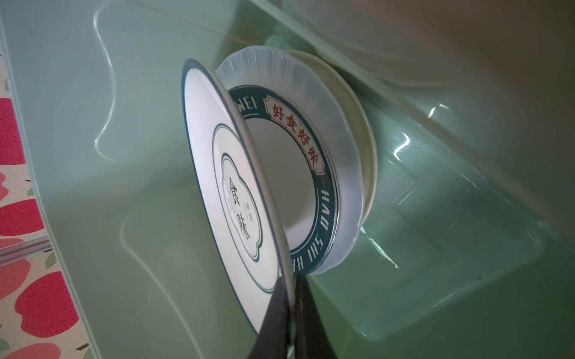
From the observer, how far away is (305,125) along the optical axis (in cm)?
15.2

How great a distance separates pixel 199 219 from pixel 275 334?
18.4cm

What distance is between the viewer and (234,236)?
0.158 meters

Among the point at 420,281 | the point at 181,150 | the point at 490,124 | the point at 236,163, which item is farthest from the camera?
the point at 181,150

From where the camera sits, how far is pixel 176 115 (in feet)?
0.699

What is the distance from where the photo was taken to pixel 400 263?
201 millimetres

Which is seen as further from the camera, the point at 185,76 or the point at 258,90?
the point at 258,90

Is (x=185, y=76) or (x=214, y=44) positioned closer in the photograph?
(x=185, y=76)

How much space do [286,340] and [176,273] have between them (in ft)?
0.537

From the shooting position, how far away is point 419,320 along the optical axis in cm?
20.0

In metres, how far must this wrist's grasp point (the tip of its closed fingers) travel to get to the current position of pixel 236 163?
0.069

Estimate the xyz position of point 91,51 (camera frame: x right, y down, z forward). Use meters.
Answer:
(-0.143, -0.083, 0.145)

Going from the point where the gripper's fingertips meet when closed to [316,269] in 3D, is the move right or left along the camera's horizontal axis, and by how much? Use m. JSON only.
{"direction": "right", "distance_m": 0.025}

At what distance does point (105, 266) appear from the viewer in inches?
6.71

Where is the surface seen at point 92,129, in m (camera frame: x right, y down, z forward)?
(-0.169, -0.036, 0.173)

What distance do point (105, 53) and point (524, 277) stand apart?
35.4 cm

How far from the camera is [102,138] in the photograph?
0.181 m

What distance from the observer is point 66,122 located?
0.522 feet

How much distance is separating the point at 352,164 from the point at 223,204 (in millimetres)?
102

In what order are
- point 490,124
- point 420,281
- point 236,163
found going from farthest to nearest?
1. point 420,281
2. point 490,124
3. point 236,163

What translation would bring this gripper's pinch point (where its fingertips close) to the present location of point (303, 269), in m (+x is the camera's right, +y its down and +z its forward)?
(0.014, 0.031, 0.091)

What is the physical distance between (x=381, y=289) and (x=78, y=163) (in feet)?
1.034

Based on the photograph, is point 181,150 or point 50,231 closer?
point 50,231

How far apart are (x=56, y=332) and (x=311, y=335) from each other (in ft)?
3.305

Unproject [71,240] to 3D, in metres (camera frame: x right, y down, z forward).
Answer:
(-0.184, 0.052, 0.171)

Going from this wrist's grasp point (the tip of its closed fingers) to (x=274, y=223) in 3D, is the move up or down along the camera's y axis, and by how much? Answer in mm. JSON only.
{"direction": "up", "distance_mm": 33}

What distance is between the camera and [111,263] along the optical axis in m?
0.173
